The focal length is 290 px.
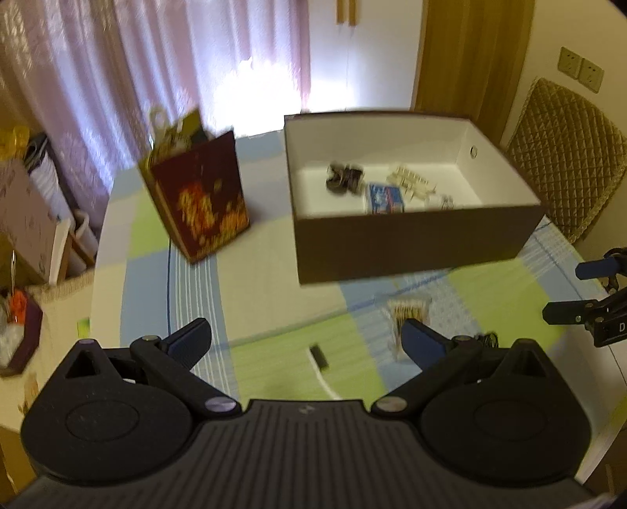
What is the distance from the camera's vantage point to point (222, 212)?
35.8 cm

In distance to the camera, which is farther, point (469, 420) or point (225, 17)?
point (225, 17)

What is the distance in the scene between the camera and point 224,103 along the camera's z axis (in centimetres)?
129.7

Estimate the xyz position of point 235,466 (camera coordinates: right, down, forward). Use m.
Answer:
(-0.013, 0.039, 0.041)

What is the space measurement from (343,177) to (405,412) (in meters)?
0.422

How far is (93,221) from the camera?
136.9cm

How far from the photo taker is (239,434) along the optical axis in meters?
0.049

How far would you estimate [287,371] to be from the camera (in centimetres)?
29.2

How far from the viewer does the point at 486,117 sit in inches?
31.28

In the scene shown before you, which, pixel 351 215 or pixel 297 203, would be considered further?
pixel 297 203

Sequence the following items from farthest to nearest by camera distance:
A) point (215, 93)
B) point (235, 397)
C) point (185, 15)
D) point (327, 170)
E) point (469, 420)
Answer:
point (215, 93)
point (185, 15)
point (327, 170)
point (235, 397)
point (469, 420)

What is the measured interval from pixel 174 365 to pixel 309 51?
1476mm

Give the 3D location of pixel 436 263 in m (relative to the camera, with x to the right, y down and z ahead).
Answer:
(0.169, 0.019, 0.353)

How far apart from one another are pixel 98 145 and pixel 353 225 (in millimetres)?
1428

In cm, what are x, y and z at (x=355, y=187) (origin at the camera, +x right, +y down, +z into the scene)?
(7.6, -9.8, 44.8)

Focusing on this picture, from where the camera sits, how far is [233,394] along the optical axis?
274 mm

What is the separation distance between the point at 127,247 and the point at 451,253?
0.476m

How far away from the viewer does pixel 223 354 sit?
0.303m

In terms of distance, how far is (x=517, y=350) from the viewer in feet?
0.244

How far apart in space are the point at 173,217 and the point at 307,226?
15.6 cm

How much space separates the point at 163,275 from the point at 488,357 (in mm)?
392

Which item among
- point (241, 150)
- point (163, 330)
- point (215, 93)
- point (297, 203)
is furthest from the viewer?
point (215, 93)
